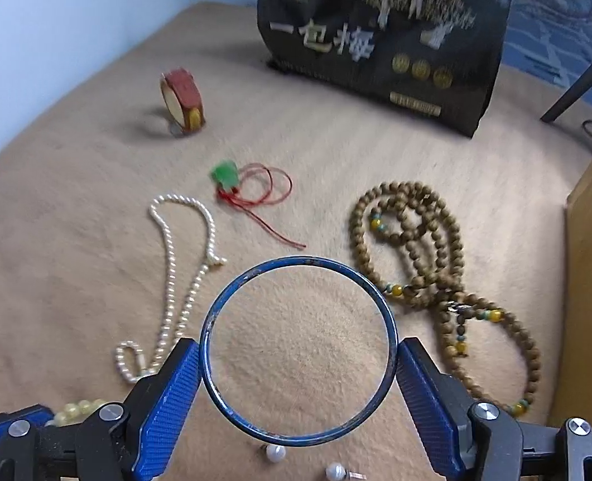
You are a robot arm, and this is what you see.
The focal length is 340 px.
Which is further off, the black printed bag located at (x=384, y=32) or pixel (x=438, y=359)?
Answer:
The black printed bag located at (x=384, y=32).
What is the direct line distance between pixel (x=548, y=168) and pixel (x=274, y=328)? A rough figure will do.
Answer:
Roughly 11in.
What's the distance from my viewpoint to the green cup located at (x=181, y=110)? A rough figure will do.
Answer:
Not in the image.
